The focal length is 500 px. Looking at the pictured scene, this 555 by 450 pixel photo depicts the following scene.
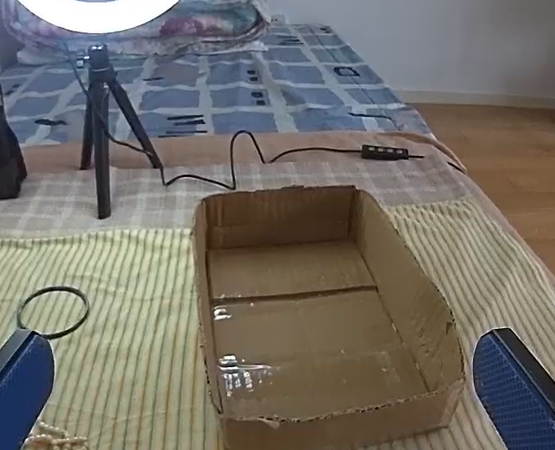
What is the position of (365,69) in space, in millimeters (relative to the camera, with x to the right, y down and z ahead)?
(224, -389, 1206)

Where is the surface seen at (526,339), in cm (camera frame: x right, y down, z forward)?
(22.3, 10.6, 40.3)

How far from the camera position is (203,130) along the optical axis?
0.828 meters

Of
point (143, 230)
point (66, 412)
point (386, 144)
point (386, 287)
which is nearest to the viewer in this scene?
point (66, 412)

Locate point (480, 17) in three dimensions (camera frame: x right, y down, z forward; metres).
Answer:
(0.812, -0.807, 1.744)

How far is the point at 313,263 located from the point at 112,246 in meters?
0.210

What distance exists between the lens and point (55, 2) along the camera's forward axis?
484 mm

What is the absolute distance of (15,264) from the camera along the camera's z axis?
0.476 metres

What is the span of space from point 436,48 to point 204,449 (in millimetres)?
1839

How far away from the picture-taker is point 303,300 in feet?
1.458

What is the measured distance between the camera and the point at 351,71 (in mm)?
1175

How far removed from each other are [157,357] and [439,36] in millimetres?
1783

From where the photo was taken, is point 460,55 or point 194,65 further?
point 460,55

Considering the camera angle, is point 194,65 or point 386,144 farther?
point 194,65

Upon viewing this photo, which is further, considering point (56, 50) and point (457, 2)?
point (457, 2)

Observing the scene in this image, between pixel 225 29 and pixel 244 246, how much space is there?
0.926 metres

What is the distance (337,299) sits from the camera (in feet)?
1.470

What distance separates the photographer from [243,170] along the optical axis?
2.196 feet

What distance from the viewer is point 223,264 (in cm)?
48.2

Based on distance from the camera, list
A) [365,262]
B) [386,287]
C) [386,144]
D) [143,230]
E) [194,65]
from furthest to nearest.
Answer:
[194,65] > [386,144] > [143,230] > [365,262] > [386,287]

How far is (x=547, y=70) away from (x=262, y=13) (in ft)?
4.537

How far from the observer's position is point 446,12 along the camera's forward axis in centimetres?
172.9

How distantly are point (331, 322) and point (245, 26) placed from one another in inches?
40.93
